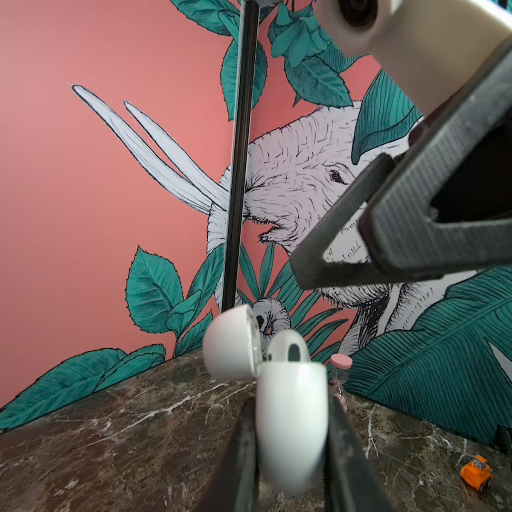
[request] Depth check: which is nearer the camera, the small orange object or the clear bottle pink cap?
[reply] small orange object
